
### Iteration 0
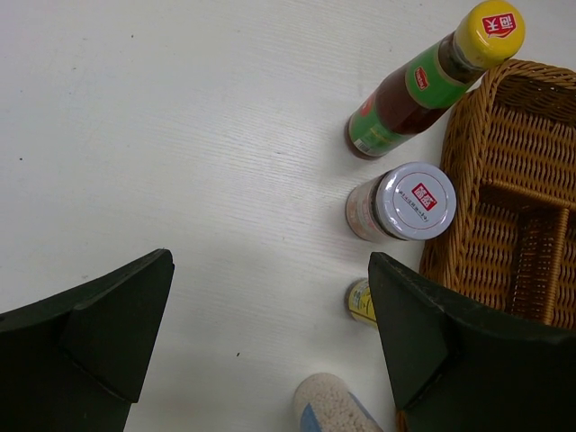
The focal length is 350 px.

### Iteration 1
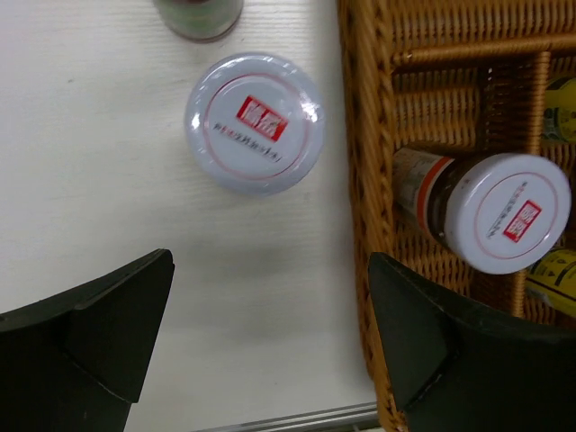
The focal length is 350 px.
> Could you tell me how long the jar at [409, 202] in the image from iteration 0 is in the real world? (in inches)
about 3.9 inches
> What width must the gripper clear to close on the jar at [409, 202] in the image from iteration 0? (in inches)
about 2.2 inches
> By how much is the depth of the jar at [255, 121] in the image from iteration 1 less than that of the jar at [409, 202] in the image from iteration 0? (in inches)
4.7 inches
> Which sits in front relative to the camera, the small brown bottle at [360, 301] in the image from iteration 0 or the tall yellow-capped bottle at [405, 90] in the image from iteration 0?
the tall yellow-capped bottle
